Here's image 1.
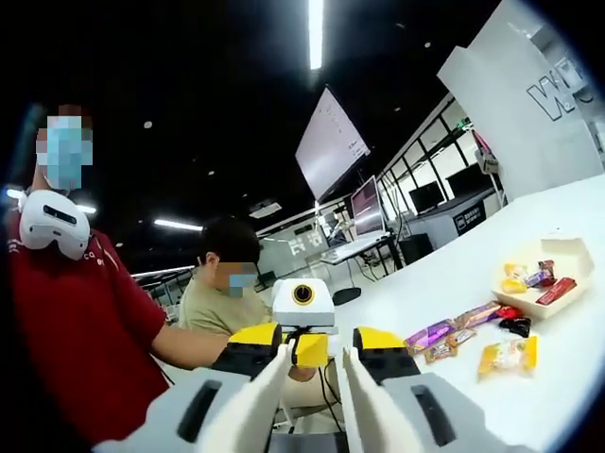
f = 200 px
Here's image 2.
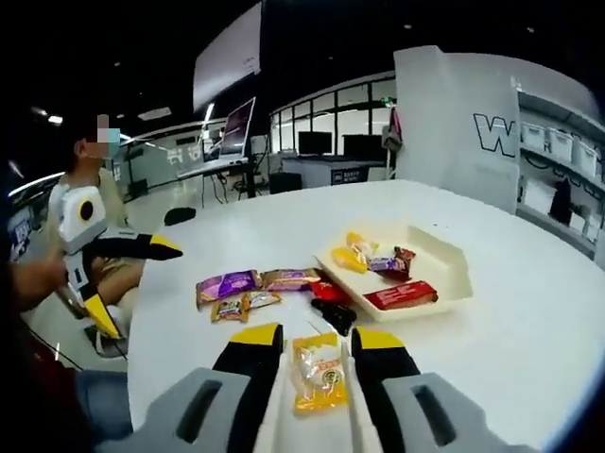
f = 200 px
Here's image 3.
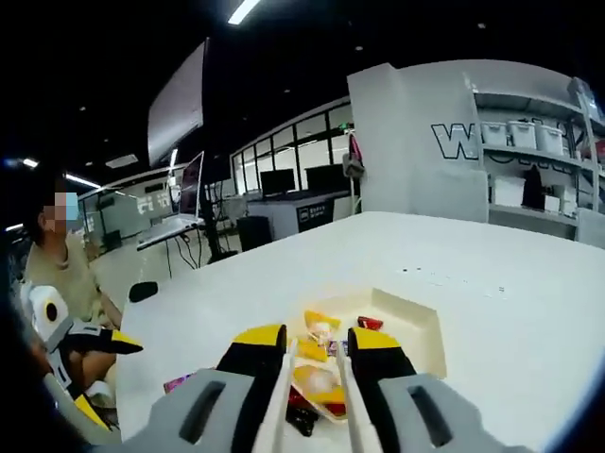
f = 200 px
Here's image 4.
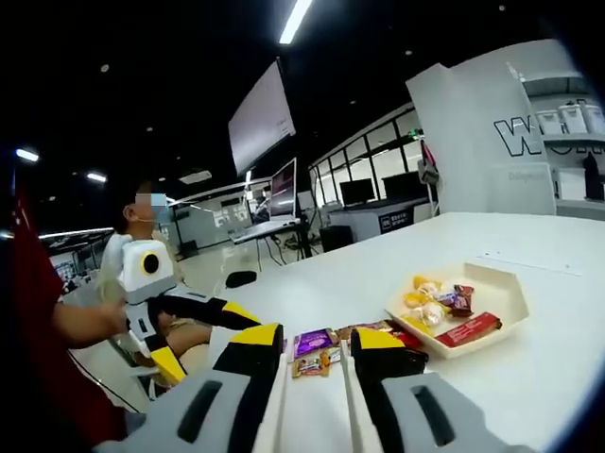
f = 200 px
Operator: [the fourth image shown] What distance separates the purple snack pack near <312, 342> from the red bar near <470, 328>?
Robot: 19.5 cm.
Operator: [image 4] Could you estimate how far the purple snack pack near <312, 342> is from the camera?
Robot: 22.8 cm.
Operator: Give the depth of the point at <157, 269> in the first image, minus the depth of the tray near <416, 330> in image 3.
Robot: 378.4 cm.
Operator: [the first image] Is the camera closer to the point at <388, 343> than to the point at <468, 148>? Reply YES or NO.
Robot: YES.
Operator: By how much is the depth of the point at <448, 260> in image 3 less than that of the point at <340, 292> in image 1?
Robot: 18.7 cm.
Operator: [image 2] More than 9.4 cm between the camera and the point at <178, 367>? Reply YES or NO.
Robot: YES.
